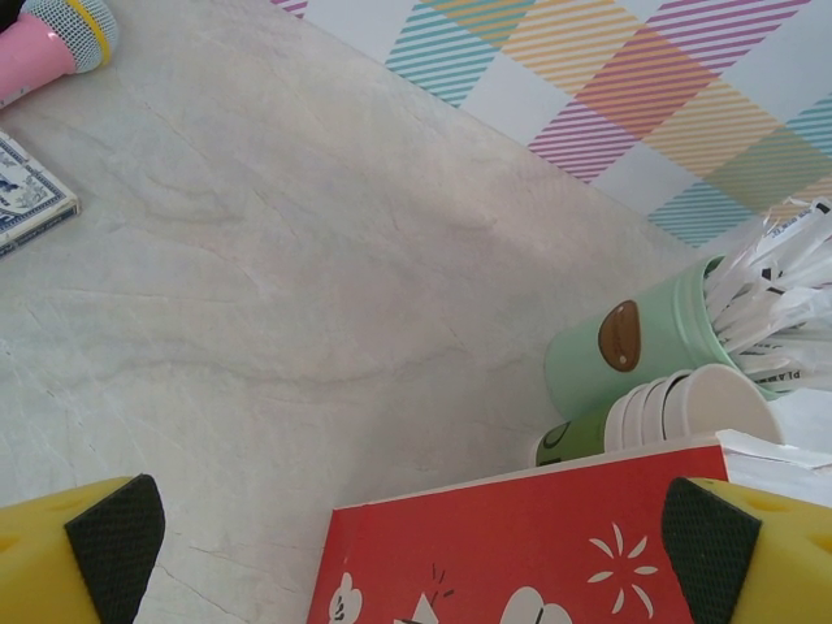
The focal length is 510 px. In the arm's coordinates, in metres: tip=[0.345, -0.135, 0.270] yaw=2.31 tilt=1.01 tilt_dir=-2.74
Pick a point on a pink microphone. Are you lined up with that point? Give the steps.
Pink microphone: at (46, 39)
Spot straight below the gripper: (210, 551)
Gap right in the picture ≈ -0.153 m
Gap up in the picture ≈ 0.294 m
Picture right, in the arm's axes = (cos(yaw), sin(yaw)) = (cos(2.31), sin(2.31)) = (-0.674, 0.739)
Picture up, in the arm's axes = (-sin(yaw), cos(yaw)) = (-0.739, -0.674)
Move = gap right × picture right + gap up × picture up = -0.153 × (-0.674, 0.739) + 0.294 × (-0.739, -0.674) = (-0.114, -0.311) m
Goal = tip + move = (0.345, -0.135) + (-0.114, -0.311) = (0.231, -0.446) m
Distance to move = √((-0.114)² + (-0.311)²) = 0.331 m
Lined up (within 0.02 m)? 0.331 ≥ 0.02, so no
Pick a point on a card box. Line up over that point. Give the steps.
Card box: at (26, 202)
Spot straight below the gripper: (210, 551)
Gap right in the picture ≈ -0.138 m
Gap up in the picture ≈ 0.188 m
Picture right, in the arm's axes = (cos(yaw), sin(yaw)) = (cos(2.31), sin(2.31)) = (-0.674, 0.739)
Picture up, in the arm's axes = (-sin(yaw), cos(yaw)) = (-0.739, -0.674)
Move = gap right × picture right + gap up × picture up = -0.138 × (-0.674, 0.739) + 0.188 × (-0.739, -0.674) = (-0.046, -0.229) m
Goal = tip + move = (0.345, -0.135) + (-0.046, -0.229) = (0.299, -0.364) m
Distance to move = √((-0.046)² + (-0.229)²) = 0.234 m
Lined up already (within 0.02 m)? 0.234 ≥ 0.02, so no
